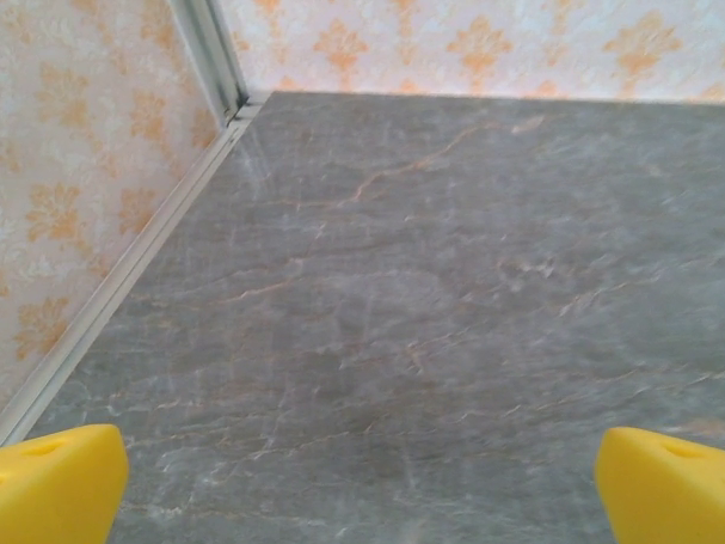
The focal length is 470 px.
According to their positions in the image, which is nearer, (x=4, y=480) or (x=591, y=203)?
(x=4, y=480)

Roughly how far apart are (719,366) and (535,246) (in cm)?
12.6

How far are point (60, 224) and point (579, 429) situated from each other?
0.41m

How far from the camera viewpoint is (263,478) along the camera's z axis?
0.828 feet

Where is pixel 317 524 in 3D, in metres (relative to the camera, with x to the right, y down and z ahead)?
(-0.023, 0.127, 0.234)

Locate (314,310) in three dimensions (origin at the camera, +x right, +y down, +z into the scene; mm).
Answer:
(-33, 26, 322)

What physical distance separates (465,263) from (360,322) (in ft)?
0.28

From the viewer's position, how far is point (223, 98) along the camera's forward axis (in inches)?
21.95

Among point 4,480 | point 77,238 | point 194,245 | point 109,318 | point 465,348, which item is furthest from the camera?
point 77,238

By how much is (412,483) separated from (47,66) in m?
0.40

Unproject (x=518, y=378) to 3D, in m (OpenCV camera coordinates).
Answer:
(0.090, 0.061, 0.271)

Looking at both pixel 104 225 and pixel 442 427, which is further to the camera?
pixel 104 225

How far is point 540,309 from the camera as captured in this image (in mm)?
299

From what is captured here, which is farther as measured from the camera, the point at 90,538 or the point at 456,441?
the point at 456,441

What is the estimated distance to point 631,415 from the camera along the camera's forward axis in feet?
0.82

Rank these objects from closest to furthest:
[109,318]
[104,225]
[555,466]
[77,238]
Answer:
[555,466]
[109,318]
[77,238]
[104,225]

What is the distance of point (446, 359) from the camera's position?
28.5 centimetres

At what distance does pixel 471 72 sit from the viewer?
47.8 centimetres

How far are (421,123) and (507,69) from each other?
0.346ft

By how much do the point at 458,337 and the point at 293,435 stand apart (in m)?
0.12

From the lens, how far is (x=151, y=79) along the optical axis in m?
0.47

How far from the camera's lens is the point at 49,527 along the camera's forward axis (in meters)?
0.07

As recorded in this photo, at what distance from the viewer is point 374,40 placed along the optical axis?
48.3 cm
